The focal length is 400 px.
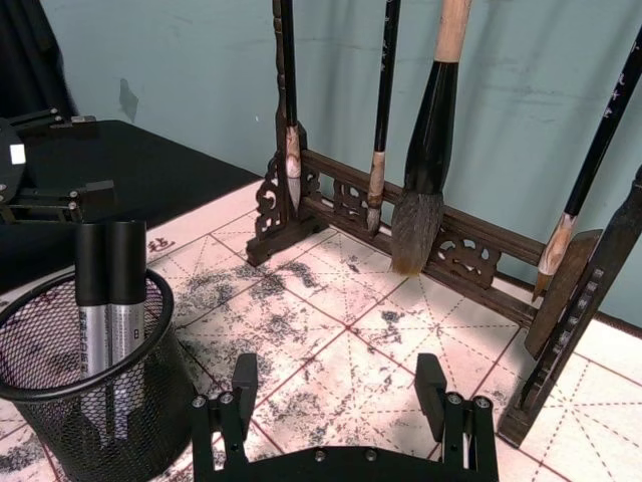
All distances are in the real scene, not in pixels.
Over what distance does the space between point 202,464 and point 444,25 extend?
21.2 centimetres

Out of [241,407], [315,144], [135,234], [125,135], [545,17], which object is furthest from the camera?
[125,135]

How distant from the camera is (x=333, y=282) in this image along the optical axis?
1.182ft

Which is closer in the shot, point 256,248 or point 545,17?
point 545,17

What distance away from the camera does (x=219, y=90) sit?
1.748ft

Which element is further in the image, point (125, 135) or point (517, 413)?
point (125, 135)

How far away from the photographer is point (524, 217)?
35.2 cm

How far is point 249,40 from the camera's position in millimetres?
458

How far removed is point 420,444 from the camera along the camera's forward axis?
0.786 feet

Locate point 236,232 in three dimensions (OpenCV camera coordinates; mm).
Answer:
(-89, -9, 427)

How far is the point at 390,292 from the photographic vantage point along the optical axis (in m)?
0.35

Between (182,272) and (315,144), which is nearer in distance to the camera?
(182,272)

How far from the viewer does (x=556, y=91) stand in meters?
0.29

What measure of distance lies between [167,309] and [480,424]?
0.502ft

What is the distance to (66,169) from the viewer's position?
57.2cm

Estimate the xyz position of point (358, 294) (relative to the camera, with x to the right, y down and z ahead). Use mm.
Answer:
(35, 47, 347)

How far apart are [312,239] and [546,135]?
23.0 centimetres

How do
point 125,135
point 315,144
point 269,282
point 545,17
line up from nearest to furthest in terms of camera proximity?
point 545,17 < point 269,282 < point 315,144 < point 125,135

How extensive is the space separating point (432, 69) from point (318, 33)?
0.23m

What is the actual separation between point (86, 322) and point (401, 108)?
0.31m

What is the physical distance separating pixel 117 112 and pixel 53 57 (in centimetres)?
21.0

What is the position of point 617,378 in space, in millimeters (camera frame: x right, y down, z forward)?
(209, 96, 274)

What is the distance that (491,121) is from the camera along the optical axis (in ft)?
1.09
